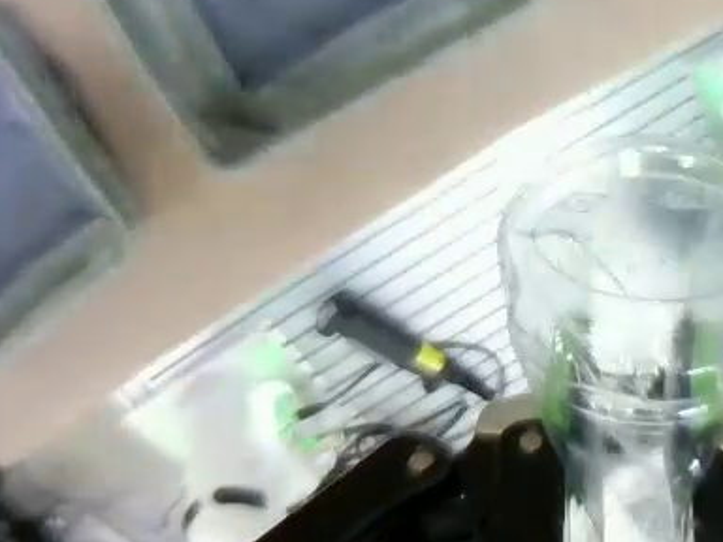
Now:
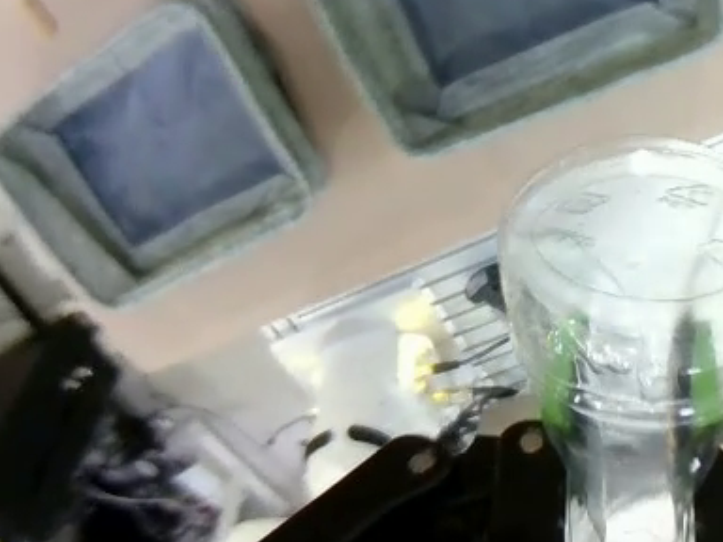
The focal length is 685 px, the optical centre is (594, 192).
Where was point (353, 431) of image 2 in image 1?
[218, 495]
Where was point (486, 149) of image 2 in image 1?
[308, 157]
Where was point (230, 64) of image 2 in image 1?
[22, 94]
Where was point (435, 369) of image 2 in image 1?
[300, 415]
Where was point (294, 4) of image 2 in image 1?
[87, 23]
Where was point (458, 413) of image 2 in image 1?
[336, 458]
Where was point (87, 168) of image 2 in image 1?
out of view
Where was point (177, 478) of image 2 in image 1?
out of view
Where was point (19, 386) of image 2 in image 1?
out of view
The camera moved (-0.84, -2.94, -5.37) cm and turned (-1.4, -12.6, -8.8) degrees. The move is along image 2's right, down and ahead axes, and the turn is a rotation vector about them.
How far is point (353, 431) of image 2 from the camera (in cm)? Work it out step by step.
Same point in image 1: (218, 495)
Lens distortion: too large to triangulate
Estimated depth ~ 69.1 cm
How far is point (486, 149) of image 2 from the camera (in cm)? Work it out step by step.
Same point in image 1: (308, 157)
Lens distortion: too large to triangulate
Estimated depth ~ 61.6 cm
